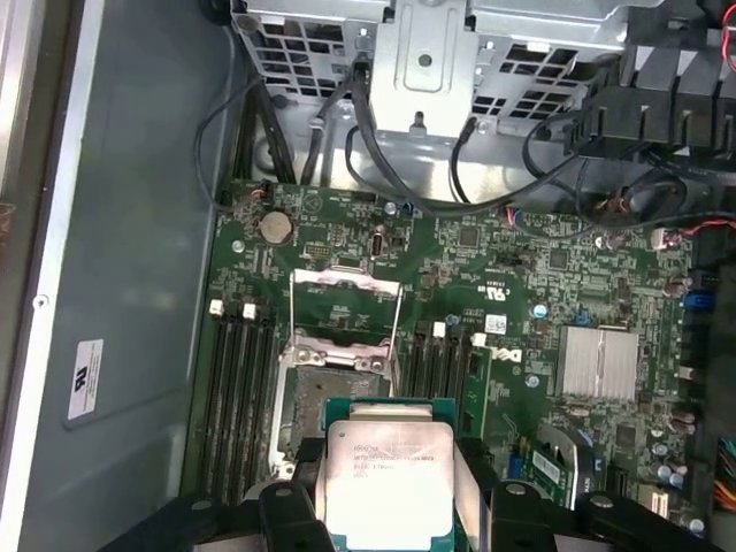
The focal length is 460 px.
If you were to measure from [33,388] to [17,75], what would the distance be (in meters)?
0.10

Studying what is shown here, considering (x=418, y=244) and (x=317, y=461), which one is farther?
(x=418, y=244)

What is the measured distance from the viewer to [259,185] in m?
0.28

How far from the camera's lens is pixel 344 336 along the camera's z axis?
28.9cm

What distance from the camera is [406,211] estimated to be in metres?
0.28

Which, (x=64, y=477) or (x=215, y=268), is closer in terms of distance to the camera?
(x=64, y=477)

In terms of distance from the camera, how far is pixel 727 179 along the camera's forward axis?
207mm

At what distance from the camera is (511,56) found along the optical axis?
9.25 inches

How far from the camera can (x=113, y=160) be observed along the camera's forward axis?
0.592ft

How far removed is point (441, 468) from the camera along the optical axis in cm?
15.2

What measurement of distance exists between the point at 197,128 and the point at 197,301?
4.09 inches

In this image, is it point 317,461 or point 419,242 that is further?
point 419,242

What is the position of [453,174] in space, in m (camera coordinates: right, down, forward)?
(0.058, -0.070, 0.297)

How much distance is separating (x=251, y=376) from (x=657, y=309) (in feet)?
0.85

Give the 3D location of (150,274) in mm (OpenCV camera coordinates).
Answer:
(-106, -3, 223)

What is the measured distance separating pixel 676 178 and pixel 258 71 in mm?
263

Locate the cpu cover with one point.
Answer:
[345, 275]

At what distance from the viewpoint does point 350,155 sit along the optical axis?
292 mm
